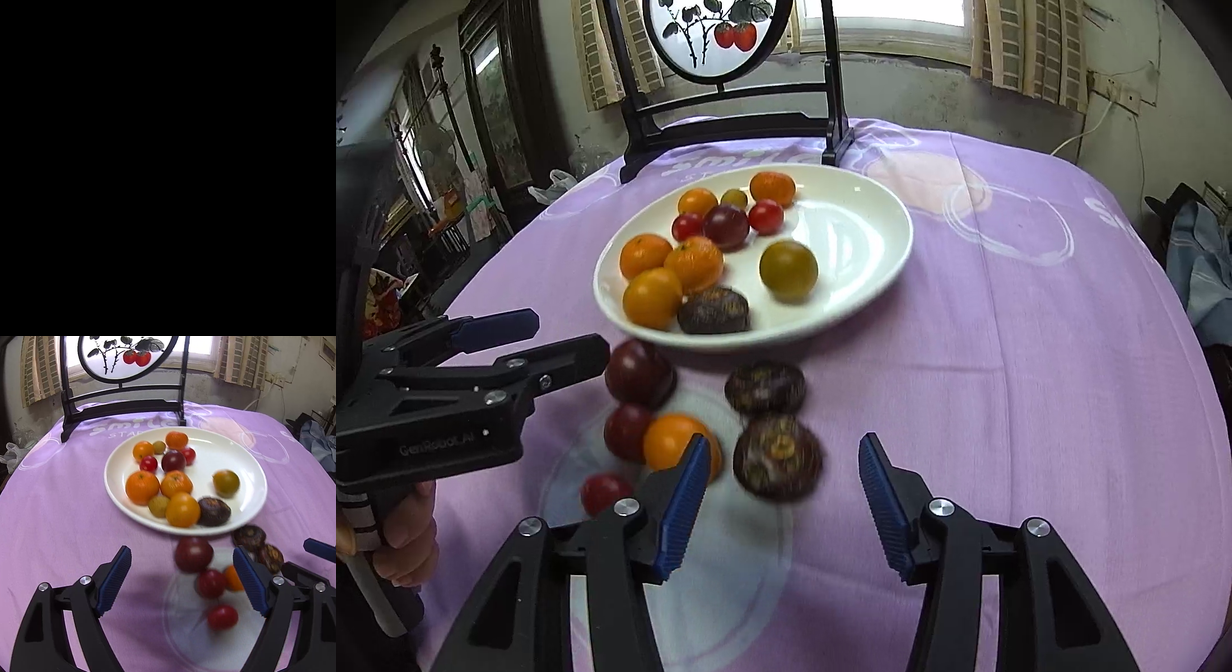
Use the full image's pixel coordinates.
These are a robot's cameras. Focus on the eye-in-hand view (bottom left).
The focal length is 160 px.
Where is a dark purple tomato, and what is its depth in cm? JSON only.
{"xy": [194, 555], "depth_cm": 14.8}
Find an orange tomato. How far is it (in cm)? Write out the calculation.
Pixel: (182, 509)
Endpoints: (179, 527), (188, 493)
Apparent size = √((188 - 179)² + (527 - 493)²) = 35 px
Physical size ≈ 3.7 cm
Depth = focal length · physical size / apparent size = 160 · 3.7 / 35 = 16.9 cm
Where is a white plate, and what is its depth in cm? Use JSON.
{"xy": [251, 471], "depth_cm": 25.9}
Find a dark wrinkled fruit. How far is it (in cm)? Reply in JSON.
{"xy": [214, 511], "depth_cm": 18.1}
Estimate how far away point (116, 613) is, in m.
0.130
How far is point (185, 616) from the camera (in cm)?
13.8
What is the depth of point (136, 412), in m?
0.421
